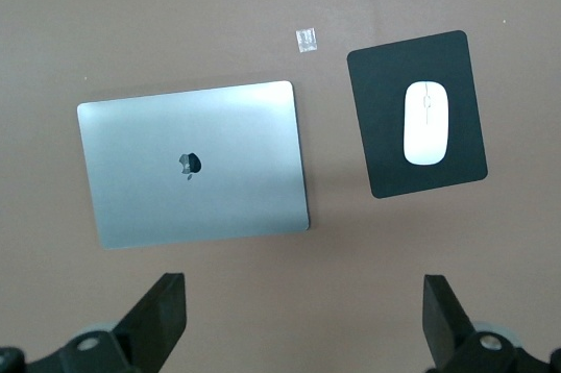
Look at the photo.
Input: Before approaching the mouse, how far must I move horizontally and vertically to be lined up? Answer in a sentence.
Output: Go 0.139 m to the right and 0.069 m up.
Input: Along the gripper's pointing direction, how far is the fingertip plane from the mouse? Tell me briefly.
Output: 0.392 m from the fingertips.
